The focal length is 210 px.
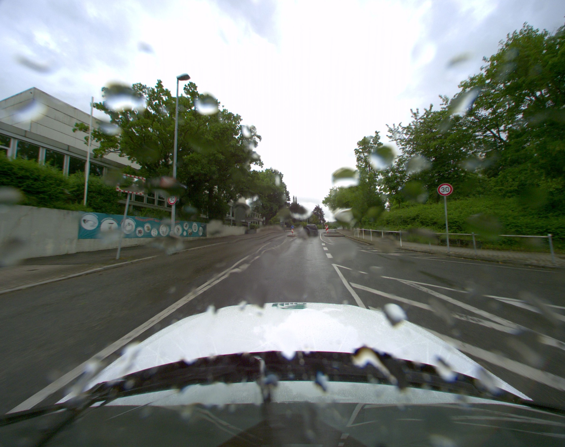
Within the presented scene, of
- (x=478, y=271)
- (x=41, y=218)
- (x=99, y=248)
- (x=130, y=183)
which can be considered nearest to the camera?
(x=478, y=271)

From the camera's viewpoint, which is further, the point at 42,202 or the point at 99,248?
the point at 99,248

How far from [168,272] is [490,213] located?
15.6 metres

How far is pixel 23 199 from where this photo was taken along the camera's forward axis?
30.0ft

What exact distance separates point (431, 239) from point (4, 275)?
18.9 metres

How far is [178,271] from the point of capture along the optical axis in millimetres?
6979

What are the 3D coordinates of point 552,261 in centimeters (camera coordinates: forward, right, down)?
(728, 916, 132)

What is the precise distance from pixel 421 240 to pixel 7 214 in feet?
70.0

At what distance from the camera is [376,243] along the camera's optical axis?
1545 cm

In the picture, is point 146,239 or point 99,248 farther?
point 146,239

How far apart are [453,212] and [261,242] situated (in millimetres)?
14041

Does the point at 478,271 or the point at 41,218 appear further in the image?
the point at 41,218

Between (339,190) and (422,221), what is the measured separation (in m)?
45.8

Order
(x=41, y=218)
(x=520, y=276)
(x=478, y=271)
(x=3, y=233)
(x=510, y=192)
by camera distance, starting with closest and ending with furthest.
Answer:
(x=520, y=276) → (x=478, y=271) → (x=3, y=233) → (x=41, y=218) → (x=510, y=192)

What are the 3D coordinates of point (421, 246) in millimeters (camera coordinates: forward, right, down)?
(12590, 8034, 1437)

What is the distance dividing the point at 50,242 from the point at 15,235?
3.68ft

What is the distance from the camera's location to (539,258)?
794cm

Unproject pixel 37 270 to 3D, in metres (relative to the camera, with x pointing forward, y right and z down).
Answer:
(6.67, -7.87, 1.51)

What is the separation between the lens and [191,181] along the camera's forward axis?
19600 mm

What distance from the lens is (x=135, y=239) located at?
1428 centimetres

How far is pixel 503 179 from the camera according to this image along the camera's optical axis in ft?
43.3

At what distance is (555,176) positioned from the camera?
9.05m

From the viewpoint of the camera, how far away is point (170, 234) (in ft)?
57.4
